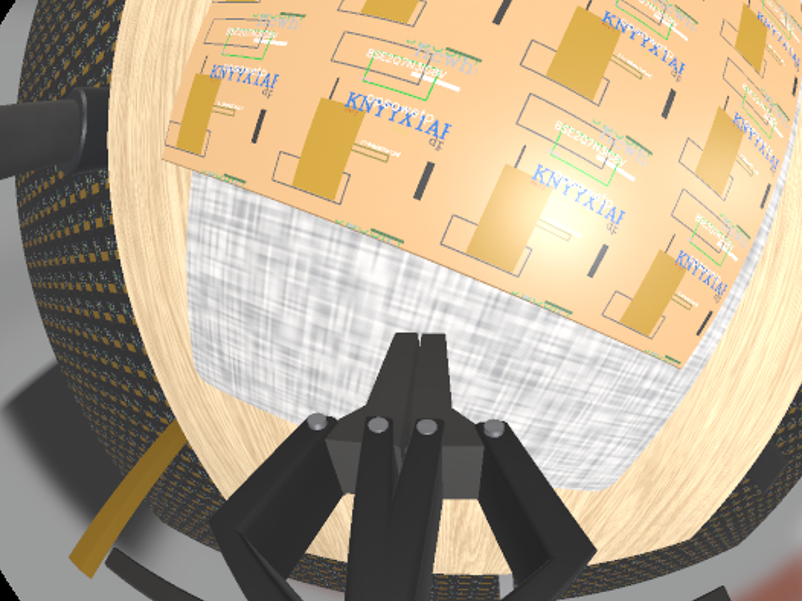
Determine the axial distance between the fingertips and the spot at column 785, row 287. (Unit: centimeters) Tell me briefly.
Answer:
Roughly 6.4 cm ahead of the tips.
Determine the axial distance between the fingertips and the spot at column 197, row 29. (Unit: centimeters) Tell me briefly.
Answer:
Roughly 8.2 cm ahead of the tips.
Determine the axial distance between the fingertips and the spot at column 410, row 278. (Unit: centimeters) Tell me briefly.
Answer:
Roughly 7.7 cm ahead of the tips.
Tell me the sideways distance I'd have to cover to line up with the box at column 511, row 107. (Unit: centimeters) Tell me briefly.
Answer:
2.8 cm right, more or less.
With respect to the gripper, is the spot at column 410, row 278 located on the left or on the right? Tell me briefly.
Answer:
Left for the spot at column 410, row 278.
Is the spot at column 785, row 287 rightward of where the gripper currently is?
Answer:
Yes
